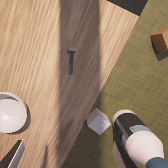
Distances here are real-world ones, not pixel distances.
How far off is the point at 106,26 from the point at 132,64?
0.10 metres

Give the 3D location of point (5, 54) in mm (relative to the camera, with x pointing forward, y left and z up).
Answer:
(255, 166, 63)

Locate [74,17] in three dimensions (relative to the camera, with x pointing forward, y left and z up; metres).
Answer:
(0.249, 0.018, 0.132)

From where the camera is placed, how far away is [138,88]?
0.30 meters

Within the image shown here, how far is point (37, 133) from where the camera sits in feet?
1.02

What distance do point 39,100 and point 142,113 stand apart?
246mm

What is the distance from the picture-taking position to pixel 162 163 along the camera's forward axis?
0.612 ft

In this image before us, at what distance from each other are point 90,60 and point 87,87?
6.0 cm

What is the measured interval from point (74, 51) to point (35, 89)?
0.12 meters

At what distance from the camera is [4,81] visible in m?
0.27

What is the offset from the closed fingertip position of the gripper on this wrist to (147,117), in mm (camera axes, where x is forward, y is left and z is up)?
(187, -171, -15)

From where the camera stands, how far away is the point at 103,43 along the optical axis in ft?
0.88

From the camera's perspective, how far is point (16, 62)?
261 millimetres

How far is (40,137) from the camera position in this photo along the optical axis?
12.42 inches

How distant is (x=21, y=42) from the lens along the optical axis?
0.25 meters

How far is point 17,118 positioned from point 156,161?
28.0cm

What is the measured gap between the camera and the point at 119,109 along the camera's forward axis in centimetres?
31.2

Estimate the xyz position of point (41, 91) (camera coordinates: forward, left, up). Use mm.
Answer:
(283, 97, -17)

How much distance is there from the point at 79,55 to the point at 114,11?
4.22 inches
